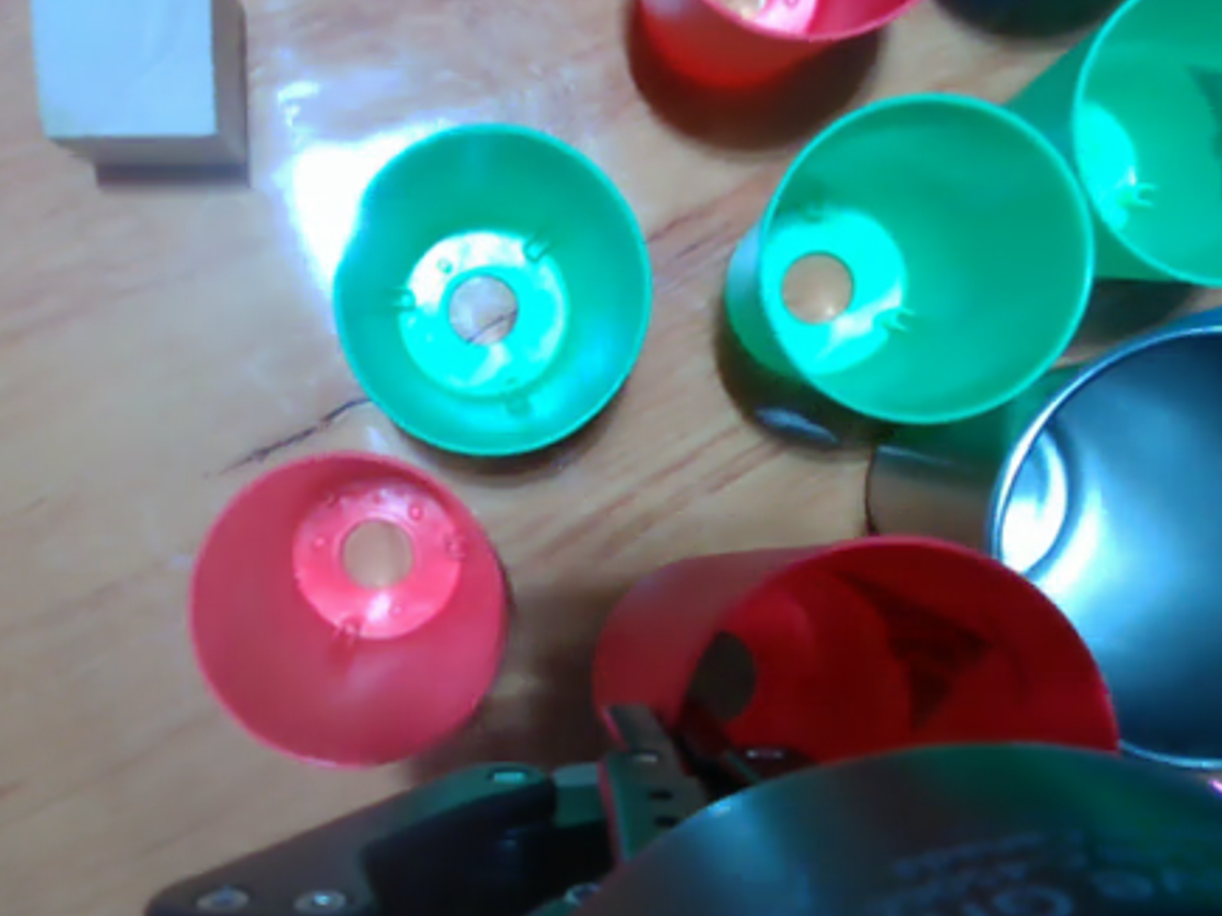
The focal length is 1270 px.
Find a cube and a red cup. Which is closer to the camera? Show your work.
Cube: at (136, 4), depth ≈ 33.4 cm
Red cup: at (349, 664), depth ≈ 37.4 cm
Comparison: 33.4 < 37.4
Closer to the camera: cube
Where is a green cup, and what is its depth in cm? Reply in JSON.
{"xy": [1178, 108], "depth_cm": 35.8}
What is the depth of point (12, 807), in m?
0.400
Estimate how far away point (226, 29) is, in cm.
35.9
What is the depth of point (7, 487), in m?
0.395
